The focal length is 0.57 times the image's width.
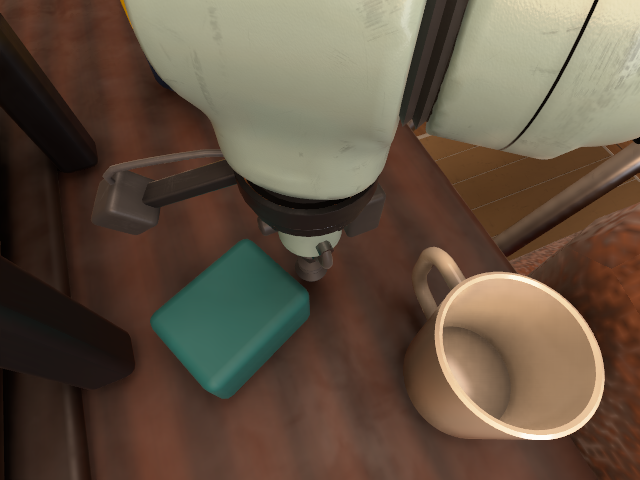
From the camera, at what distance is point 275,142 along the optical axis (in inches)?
5.00

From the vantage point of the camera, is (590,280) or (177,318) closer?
(590,280)

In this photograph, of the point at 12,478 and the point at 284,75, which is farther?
the point at 12,478

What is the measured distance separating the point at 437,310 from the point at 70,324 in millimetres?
200

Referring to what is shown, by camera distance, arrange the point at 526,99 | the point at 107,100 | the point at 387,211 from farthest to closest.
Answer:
the point at 107,100 → the point at 387,211 → the point at 526,99

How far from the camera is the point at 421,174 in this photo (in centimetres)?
36.5

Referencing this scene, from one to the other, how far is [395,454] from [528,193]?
102.3 cm

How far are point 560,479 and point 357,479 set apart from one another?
0.133 m

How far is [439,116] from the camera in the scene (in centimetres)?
9.6

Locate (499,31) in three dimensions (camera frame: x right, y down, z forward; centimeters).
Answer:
(3.7, -4.2, 7.6)

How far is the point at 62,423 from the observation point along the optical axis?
0.243 metres

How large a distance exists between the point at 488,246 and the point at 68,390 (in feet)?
1.118

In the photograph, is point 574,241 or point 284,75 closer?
point 284,75

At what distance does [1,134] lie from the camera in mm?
365

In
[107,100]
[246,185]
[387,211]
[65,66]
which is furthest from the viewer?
[65,66]

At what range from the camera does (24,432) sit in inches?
9.46

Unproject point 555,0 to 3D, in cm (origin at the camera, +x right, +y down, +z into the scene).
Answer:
(4.5, -4.6, 7.1)

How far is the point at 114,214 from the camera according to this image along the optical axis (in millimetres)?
167

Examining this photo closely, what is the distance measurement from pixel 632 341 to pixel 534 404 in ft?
0.216

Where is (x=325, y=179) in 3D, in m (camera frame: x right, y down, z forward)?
(0.002, -0.022, 0.138)

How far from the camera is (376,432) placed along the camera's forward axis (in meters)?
0.256

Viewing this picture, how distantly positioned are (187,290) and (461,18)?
22.6cm

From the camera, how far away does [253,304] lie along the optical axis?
248mm
